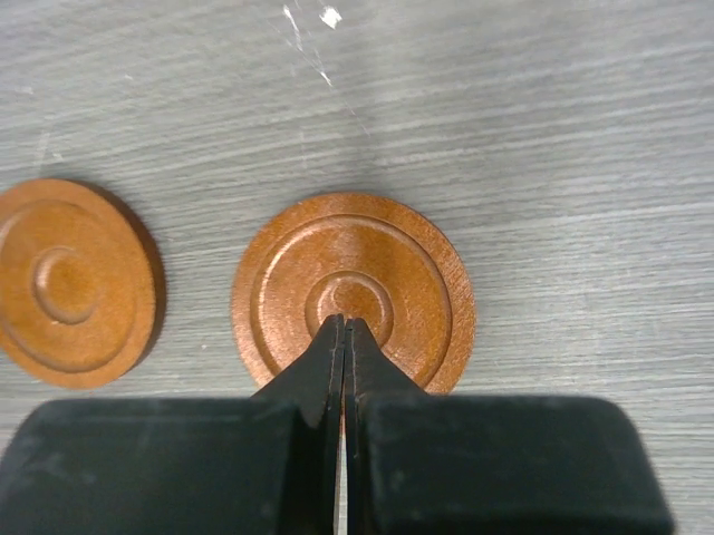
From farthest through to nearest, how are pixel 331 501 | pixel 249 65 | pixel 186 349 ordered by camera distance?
pixel 186 349 → pixel 249 65 → pixel 331 501

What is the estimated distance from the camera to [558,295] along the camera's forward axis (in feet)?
0.603

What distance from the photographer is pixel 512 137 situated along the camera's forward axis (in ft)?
0.581

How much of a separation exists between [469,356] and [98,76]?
21.6 cm

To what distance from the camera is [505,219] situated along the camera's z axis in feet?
0.600

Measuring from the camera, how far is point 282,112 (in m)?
0.194

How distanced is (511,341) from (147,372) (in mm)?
184

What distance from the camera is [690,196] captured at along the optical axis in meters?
0.168

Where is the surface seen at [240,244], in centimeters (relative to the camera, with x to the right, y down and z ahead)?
(-5.3, -1.3, 20.9)

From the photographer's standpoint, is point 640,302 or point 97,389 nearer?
point 640,302

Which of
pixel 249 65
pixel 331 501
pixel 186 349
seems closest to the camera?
pixel 331 501

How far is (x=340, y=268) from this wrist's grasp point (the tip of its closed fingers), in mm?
47

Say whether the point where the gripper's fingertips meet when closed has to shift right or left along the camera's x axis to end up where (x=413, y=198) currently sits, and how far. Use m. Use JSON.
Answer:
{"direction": "right", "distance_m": 0.029}

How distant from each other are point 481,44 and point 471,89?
0.058 feet

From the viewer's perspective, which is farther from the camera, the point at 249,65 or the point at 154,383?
the point at 154,383

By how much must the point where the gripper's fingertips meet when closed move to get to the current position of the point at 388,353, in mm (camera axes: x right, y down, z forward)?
(19, 18, 45)

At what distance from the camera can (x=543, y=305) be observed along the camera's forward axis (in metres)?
0.186

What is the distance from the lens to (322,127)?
19.2cm

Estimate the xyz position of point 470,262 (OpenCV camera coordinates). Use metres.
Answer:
(0.051, -0.004, 0.189)

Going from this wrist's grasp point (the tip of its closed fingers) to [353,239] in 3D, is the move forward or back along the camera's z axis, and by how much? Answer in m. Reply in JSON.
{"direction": "forward", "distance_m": 0.038}

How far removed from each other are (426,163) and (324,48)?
66 millimetres

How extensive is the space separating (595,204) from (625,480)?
170 mm

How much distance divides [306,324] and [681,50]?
0.182 metres

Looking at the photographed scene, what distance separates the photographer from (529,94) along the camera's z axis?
0.568ft

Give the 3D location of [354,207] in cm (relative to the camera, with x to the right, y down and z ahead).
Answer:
(0.1, -2.7, 18.4)

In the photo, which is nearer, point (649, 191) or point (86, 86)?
point (649, 191)

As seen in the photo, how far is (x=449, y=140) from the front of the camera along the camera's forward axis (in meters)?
0.182
